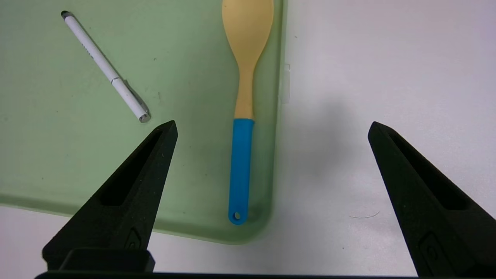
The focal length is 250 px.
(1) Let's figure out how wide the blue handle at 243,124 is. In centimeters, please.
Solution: 1.4 centimeters
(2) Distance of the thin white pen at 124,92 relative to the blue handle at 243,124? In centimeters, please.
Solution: 11.3 centimeters
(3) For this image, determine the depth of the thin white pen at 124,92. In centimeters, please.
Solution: 21.8 centimeters
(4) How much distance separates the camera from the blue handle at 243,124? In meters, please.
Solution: 0.187 meters
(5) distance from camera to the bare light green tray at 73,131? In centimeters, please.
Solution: 24.1 centimeters
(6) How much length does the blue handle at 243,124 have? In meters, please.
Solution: 0.077 meters
